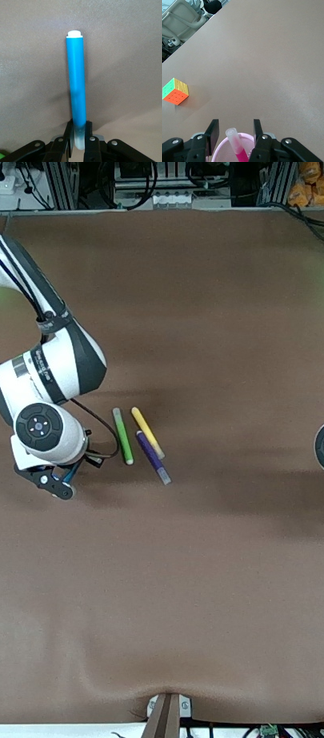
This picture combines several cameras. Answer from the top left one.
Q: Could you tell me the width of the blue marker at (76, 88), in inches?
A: Something like 0.6 inches.
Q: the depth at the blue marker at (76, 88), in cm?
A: Around 12.9 centimeters.
